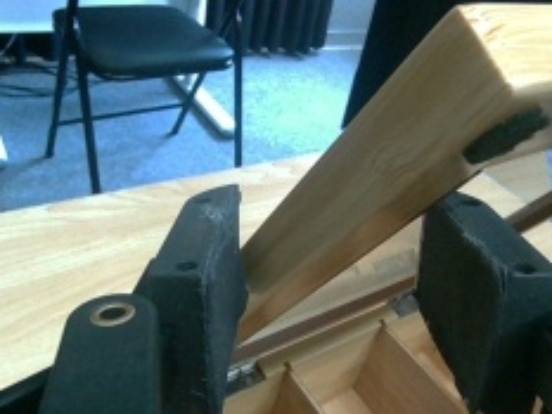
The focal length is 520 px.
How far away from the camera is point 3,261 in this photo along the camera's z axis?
15.26 inches

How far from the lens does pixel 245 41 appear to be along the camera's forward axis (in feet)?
7.682

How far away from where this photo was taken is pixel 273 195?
1.698ft

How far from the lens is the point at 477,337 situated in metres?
0.080

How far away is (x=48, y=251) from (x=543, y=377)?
1.293 feet

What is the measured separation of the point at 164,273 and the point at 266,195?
440mm

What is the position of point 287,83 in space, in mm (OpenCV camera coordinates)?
(51, -524, 2200)

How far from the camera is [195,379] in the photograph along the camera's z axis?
0.261 feet

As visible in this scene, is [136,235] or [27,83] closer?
[136,235]

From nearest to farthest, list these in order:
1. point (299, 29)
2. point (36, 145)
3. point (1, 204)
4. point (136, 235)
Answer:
point (136, 235) < point (1, 204) < point (36, 145) < point (299, 29)

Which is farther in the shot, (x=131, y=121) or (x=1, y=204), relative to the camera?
(x=131, y=121)

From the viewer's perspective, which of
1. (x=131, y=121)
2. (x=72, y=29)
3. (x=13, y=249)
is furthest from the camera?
(x=131, y=121)

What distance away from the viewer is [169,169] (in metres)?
1.552

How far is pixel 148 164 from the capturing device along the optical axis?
155.4 centimetres

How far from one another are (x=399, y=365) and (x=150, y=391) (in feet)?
0.859

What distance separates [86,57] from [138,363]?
1.188 meters

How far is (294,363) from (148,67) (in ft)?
3.345

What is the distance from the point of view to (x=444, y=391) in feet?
0.885

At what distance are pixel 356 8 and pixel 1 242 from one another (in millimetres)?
2489

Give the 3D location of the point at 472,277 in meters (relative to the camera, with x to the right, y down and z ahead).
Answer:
(0.032, 0.011, 0.082)

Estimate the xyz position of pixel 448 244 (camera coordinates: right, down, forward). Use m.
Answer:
(0.031, 0.007, 0.091)

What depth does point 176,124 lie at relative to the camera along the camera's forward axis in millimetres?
1690

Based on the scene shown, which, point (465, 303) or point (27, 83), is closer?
point (465, 303)
